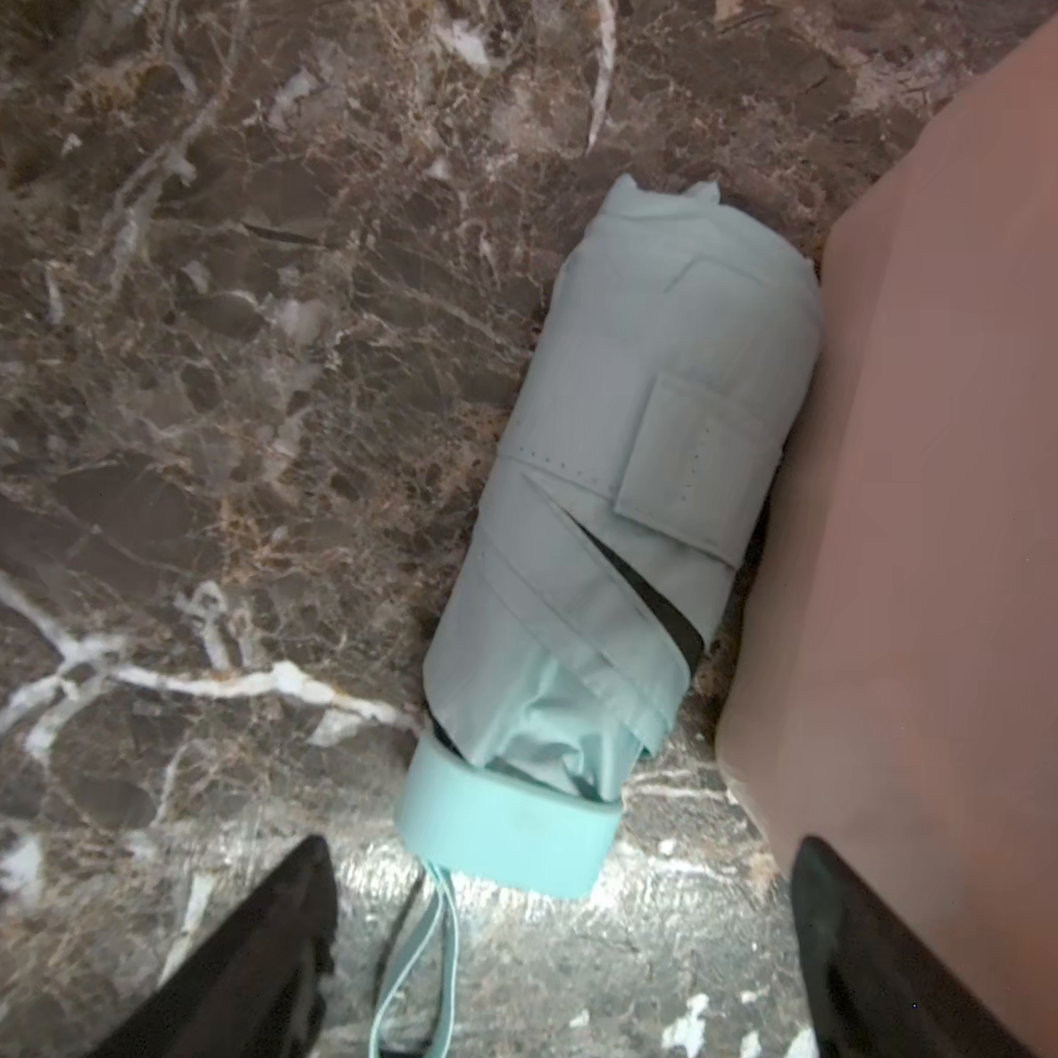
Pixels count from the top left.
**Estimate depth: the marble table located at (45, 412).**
5.4 in

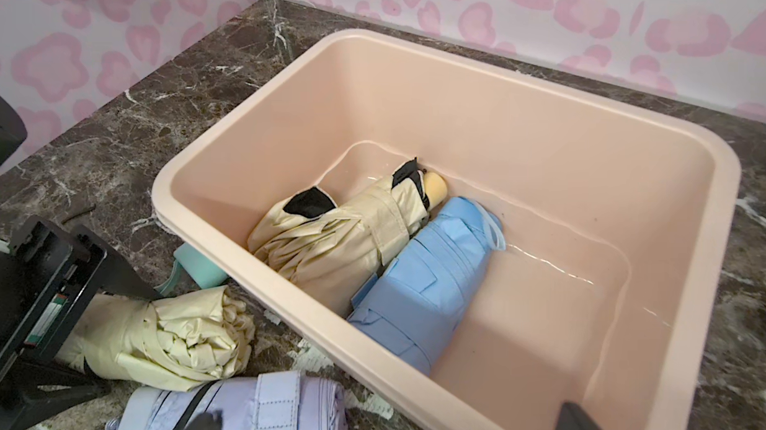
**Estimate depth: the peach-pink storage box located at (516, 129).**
12.2 in

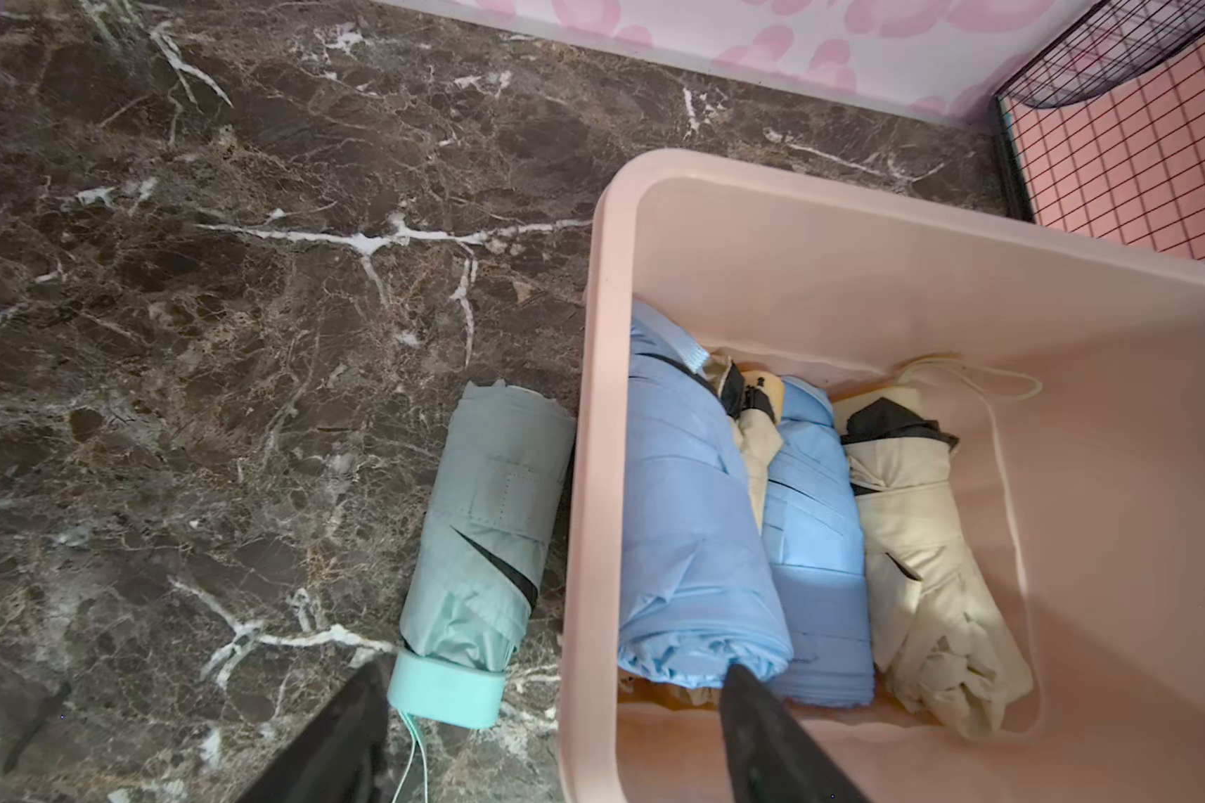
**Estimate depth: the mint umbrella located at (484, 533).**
9.2 in

